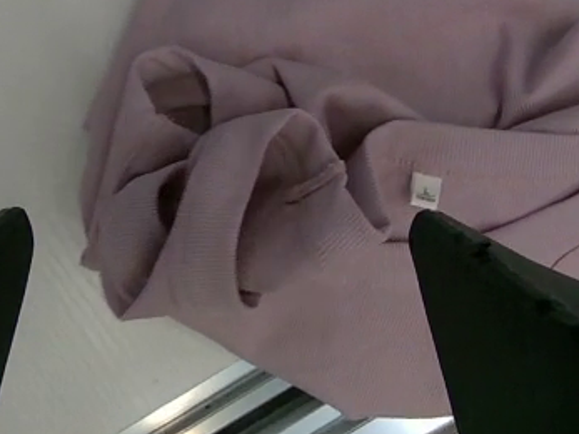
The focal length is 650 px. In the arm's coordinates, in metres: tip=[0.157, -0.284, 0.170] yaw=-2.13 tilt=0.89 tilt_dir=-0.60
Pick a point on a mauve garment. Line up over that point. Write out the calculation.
Mauve garment: pixel (366, 192)
Where the gripper would land: (218, 207)
Gap right in the image ≈ 0.056 m
Gap up in the image ≈ 0.005 m
Image right, in the arm's axes = (cos(yaw), sin(yaw)) = (cos(-2.13), sin(-2.13)) = (-0.531, -0.848)
Image up, in the arm's axes = (-sin(yaw), cos(yaw)) = (0.848, -0.531)
Move = gap right × image right + gap up × image up = 0.056 × (-0.531, -0.848) + 0.005 × (0.848, -0.531) = (-0.025, -0.050) m
Target = tip + move = (0.157, -0.284) + (-0.025, -0.050) = (0.132, -0.334) m
Distance to move = √((-0.025)² + (-0.050)²) = 0.056 m
Lined up already (within 0.02 m)? 0.056 ≥ 0.02, so no
